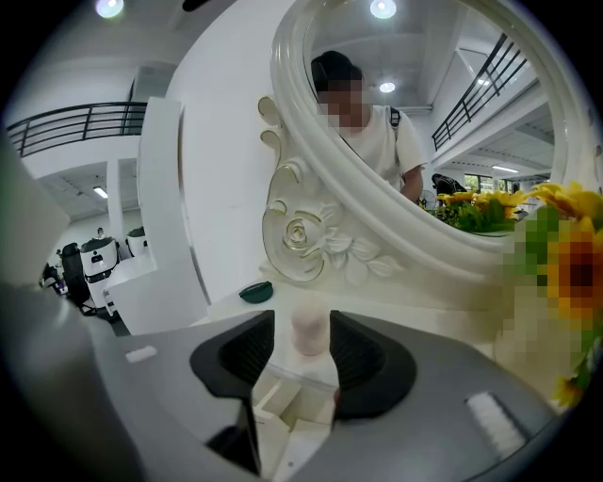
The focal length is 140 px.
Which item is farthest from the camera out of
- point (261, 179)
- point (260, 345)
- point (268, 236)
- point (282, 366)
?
point (261, 179)

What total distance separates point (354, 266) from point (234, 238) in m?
0.438

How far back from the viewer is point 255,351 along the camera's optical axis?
75 millimetres

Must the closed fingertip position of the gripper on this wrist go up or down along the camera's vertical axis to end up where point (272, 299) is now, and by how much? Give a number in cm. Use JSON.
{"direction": "down", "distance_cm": 3.9}

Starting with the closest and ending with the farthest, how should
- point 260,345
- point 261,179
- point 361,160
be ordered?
point 260,345 → point 361,160 → point 261,179

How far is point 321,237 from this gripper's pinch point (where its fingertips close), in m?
0.102

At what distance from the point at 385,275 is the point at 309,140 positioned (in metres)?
0.190

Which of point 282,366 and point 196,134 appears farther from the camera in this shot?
point 196,134

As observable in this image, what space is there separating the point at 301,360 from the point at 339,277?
11.4cm

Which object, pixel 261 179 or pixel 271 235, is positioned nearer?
pixel 271 235

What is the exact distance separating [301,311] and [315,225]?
105 millimetres

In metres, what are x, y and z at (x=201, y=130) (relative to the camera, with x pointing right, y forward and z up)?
(-0.463, 0.484, 0.517)

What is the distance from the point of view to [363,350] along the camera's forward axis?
0.218 ft

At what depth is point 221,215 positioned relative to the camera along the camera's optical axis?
502 millimetres

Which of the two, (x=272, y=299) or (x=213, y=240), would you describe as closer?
(x=272, y=299)

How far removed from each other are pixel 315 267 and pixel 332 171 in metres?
0.130

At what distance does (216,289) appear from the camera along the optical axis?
773 mm

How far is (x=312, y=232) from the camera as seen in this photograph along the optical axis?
0.585 feet

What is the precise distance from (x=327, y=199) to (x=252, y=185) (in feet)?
0.894

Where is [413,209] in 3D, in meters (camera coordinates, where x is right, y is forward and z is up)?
(0.111, 0.116, 0.030)

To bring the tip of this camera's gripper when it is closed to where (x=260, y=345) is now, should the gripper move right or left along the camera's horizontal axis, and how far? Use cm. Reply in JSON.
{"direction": "left", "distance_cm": 2.0}

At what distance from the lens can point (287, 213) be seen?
209mm

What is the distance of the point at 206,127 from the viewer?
1.484 feet

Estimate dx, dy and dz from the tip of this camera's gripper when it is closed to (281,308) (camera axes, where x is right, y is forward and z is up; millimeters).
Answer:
(-19, 80, -42)

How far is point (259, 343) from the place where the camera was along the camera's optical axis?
0.264ft

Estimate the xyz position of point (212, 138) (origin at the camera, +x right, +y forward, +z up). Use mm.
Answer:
(-345, 436, 402)

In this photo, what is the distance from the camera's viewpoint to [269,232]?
233 mm
